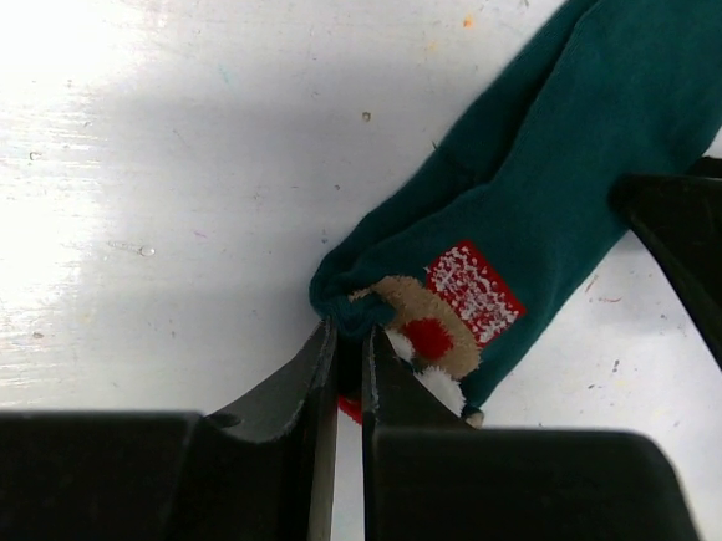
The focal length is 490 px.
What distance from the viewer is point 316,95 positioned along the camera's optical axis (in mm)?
140

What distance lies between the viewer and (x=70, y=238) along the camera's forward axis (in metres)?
0.130

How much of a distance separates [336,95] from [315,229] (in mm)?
40

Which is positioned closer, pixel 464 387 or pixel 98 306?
pixel 98 306

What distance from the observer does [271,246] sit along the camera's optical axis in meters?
0.150

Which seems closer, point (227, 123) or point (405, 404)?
point (405, 404)

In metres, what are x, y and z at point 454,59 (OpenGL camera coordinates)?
(0.029, 0.066, -0.151)

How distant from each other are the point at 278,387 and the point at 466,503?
0.067 m

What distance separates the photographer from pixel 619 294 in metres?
0.213

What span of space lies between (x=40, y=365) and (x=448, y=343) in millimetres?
124

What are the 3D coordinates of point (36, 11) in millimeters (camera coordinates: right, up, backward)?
(-74, 59, -113)

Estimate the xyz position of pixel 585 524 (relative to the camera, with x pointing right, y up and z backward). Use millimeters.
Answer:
(14, -16, -29)

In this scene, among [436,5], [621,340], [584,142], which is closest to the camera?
[436,5]

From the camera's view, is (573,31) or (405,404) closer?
(405,404)

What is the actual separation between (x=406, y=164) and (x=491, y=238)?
4.0cm

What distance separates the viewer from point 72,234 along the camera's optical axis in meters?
0.130

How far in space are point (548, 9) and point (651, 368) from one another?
0.589ft

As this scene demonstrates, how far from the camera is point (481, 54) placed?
154 millimetres

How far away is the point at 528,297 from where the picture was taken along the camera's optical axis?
176 millimetres

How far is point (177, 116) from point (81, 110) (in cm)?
2.2

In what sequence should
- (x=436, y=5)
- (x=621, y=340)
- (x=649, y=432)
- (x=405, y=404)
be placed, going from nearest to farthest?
(x=405, y=404) → (x=436, y=5) → (x=621, y=340) → (x=649, y=432)

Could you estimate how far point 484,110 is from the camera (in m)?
0.159

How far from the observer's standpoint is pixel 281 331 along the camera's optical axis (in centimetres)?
16.0
